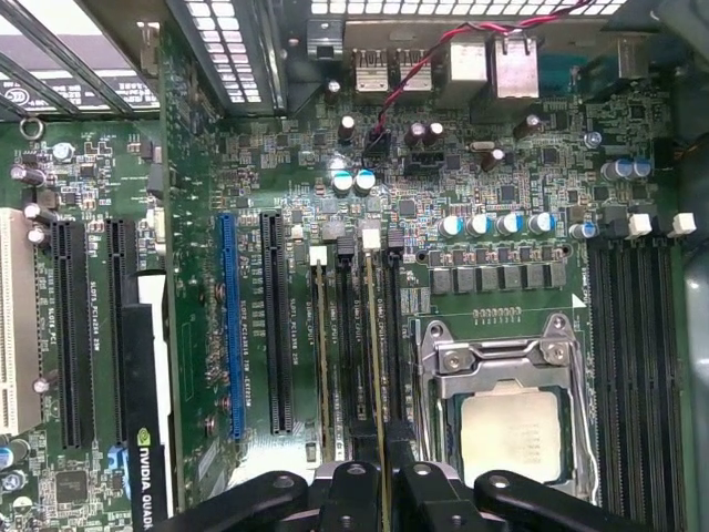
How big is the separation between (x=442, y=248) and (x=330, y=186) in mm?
55

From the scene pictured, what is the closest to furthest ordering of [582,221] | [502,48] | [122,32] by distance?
[122,32], [502,48], [582,221]

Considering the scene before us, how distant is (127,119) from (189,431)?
0.436ft

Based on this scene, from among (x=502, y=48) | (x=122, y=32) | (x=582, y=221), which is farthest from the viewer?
(x=582, y=221)

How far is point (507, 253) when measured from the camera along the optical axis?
19.3cm

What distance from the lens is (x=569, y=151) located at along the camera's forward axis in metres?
0.20

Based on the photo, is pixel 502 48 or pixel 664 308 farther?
pixel 664 308

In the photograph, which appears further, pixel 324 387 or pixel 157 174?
pixel 324 387

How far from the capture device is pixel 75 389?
17.3 centimetres

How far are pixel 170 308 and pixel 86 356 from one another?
0.09 m

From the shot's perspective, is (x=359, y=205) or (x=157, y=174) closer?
(x=157, y=174)

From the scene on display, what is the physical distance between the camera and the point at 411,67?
0.18 meters

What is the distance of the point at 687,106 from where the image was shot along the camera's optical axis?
193mm

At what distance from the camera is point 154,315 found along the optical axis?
114mm

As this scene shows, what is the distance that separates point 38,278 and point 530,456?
21.7 centimetres

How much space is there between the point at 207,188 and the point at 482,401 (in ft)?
0.46

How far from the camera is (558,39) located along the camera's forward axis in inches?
6.75

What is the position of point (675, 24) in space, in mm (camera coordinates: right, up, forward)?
(113, 87, 153)

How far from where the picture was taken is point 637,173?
191mm

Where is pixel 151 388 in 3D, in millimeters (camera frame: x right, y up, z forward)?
(-53, -31, 114)

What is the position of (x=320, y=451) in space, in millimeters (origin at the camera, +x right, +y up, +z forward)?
(-14, -76, 183)

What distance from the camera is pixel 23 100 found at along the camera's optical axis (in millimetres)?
164

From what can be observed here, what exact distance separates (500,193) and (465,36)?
0.07 m
